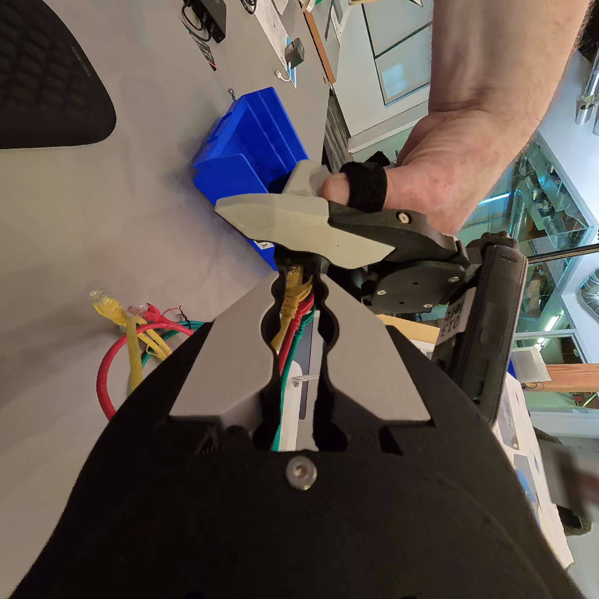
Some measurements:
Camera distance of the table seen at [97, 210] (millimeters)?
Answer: 253
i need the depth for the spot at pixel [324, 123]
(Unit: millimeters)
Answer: 1235
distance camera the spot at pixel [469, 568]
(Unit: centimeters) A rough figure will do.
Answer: 4
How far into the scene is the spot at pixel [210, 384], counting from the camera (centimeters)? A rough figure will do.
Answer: 7
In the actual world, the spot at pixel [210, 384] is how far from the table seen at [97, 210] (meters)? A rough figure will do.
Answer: 0.28
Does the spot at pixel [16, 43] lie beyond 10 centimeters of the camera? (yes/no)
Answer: yes
